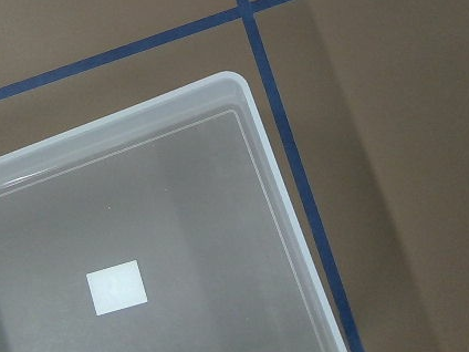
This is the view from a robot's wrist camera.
the small white label real width:
45 millimetres
lens-to-small white label distance:
431 millimetres
